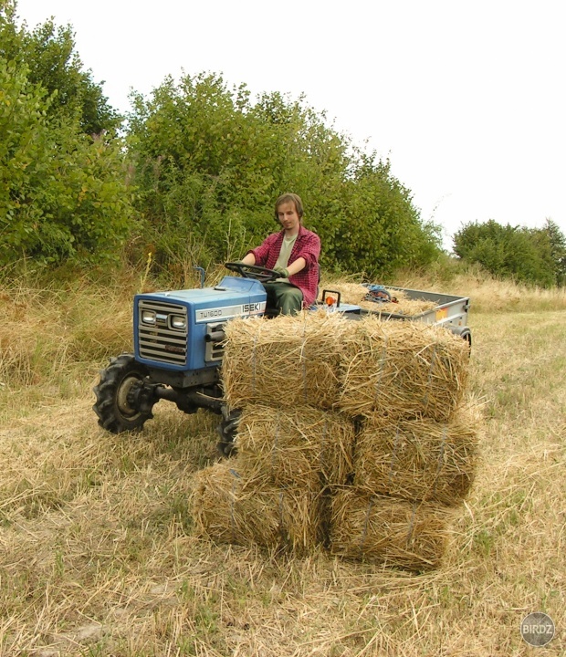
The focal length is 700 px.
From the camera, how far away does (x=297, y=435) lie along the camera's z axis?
3775 millimetres

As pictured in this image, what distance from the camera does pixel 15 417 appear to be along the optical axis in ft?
19.1

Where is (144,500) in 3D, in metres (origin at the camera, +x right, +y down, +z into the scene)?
(-0.84, 1.05, 4.30)

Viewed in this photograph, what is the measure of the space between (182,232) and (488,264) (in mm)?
17352

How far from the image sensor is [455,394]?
3.62 m

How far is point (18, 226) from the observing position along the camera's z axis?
24.7 feet

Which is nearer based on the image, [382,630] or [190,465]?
[382,630]

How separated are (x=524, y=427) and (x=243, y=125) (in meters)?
6.83

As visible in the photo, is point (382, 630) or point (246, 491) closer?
point (382, 630)

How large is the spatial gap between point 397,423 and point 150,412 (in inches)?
95.5

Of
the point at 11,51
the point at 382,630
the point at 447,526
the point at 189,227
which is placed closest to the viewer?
the point at 382,630

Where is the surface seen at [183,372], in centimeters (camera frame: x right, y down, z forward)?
(-70, 31, 496)

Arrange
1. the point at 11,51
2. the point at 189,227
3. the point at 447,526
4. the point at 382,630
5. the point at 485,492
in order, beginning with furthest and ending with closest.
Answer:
the point at 11,51 > the point at 189,227 > the point at 485,492 > the point at 447,526 > the point at 382,630

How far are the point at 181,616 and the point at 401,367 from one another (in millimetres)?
1587

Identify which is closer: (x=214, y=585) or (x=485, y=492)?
(x=214, y=585)

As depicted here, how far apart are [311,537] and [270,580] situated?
40 centimetres

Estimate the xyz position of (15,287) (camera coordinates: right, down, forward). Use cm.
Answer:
(-296, -45, 780)

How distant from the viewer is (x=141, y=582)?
133 inches

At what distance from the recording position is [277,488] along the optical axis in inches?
150

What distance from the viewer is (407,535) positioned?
11.9 ft

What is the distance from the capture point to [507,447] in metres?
5.27

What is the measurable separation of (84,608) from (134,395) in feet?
7.65

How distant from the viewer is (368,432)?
369 cm
